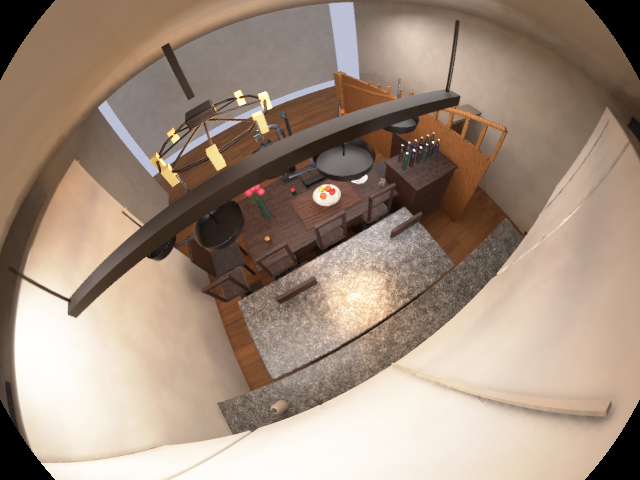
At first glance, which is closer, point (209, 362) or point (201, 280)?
point (209, 362)

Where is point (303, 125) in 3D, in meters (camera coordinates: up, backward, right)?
(3.042, -5.163, -0.438)

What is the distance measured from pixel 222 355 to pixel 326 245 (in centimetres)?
202.7

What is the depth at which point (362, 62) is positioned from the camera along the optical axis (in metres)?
4.31

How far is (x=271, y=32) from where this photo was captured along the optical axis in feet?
14.17

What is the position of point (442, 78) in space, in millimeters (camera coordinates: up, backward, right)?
(3044, -2785, 2309)

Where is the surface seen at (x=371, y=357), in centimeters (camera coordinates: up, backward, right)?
(-107.9, -173.9, 47.3)

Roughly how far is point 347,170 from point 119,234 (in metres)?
2.29

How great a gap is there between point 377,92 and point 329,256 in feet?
10.06

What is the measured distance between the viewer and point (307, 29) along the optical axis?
464.4cm

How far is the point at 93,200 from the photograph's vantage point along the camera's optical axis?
1.24 m

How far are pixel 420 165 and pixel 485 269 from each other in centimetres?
158.1

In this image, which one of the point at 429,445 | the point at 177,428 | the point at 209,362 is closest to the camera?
the point at 429,445

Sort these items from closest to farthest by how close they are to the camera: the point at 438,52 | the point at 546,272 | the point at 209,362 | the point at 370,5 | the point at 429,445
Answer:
the point at 429,445, the point at 546,272, the point at 209,362, the point at 438,52, the point at 370,5

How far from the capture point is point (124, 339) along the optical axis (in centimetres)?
106.4

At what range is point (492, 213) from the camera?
317.9 cm

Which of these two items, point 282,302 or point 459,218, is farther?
point 459,218

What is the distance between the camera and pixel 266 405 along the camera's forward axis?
5.296 feet

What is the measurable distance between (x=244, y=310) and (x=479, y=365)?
2.16 meters

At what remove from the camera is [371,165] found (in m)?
1.13

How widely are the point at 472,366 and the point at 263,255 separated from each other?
1.93 meters

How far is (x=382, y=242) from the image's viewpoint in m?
2.23

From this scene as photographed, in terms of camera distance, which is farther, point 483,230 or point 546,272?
point 483,230
